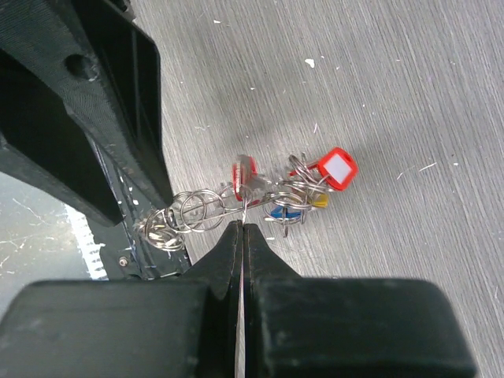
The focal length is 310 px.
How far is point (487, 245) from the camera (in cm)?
29.5
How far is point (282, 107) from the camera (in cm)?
31.7
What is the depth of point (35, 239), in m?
0.384
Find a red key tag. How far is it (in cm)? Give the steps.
Location: (336, 164)
Edges: (325, 156), (351, 181)
Size in the image = √((351 − 325)² + (181 − 156)²) = 36 px
Real size ≈ 2.2 cm
Distance from the camera = focal length × real size ÷ size in the image = 310 × 2.2 ÷ 36 = 18.9 cm
